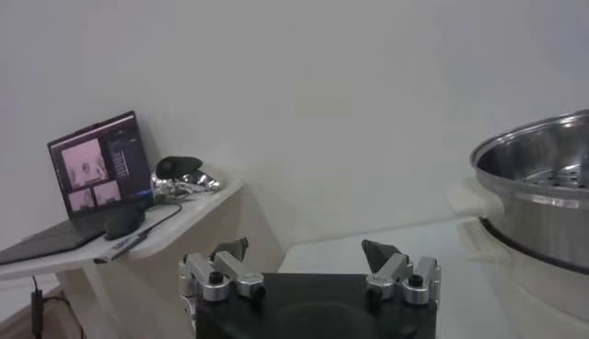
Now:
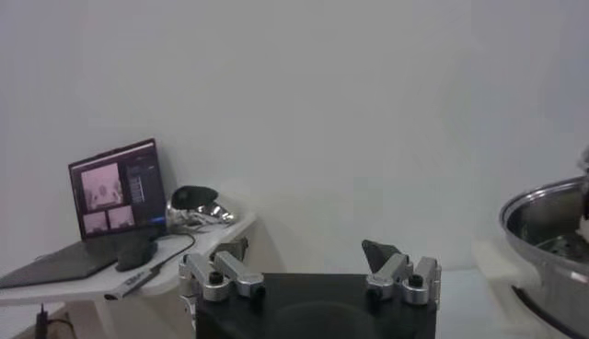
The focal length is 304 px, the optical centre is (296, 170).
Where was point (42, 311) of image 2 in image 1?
[37, 290]
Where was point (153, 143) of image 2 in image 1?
[133, 115]
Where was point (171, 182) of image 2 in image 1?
[155, 153]
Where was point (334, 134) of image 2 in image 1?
[315, 96]
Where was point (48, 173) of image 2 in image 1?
[27, 154]
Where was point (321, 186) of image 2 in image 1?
[304, 149]
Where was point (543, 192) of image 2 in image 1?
[513, 135]
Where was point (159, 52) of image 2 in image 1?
[131, 19]
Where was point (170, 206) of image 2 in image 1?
[155, 178]
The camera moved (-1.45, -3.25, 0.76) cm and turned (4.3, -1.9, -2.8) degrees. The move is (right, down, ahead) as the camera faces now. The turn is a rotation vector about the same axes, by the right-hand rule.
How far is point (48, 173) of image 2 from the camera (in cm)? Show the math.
Match in image 1: (27, 154)
Lens distortion: small
With the camera's turn undone = (27, 154) rotated by (-4.3, 1.9, 2.8) degrees = (46, 164)
Parallax in y = 164 - 173 = -9 px, too small to triangulate
Depth by eye ~ 104.3 cm
